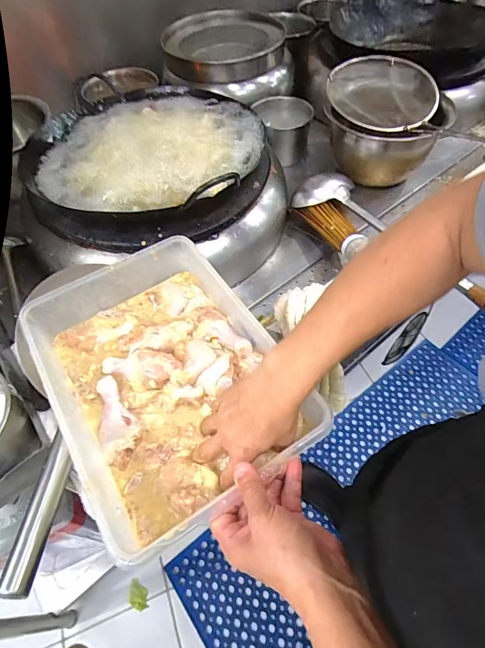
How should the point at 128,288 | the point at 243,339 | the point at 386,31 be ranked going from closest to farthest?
the point at 243,339 → the point at 128,288 → the point at 386,31

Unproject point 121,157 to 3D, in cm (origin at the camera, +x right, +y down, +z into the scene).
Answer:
(-21.4, -29.5, 65.4)

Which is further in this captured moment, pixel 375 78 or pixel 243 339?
pixel 375 78

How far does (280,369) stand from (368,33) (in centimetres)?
119.9

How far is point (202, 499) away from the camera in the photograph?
1.361 ft

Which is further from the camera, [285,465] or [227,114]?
[227,114]

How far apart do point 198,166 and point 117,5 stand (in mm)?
734

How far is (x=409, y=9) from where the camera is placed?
1.099 metres

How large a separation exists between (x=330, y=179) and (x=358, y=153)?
92 mm

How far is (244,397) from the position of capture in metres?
0.391

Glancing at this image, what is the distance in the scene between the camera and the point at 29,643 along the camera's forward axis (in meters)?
1.014

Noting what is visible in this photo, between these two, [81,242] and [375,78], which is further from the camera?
[375,78]

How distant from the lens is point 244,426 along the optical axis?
15.21 inches

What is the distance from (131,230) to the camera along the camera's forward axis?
24.32 inches

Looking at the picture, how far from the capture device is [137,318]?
0.559 meters

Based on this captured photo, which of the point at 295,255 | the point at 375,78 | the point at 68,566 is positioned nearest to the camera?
the point at 295,255

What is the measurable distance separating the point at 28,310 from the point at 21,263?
1.004 ft

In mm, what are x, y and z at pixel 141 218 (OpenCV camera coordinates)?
(-168, -175, 613)

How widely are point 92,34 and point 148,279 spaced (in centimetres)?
94.6

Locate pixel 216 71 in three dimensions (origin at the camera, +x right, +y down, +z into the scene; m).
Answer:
(-0.063, -0.611, 0.893)

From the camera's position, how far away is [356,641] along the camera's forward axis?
25.9cm

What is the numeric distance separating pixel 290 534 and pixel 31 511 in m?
0.300

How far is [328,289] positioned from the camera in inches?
14.39
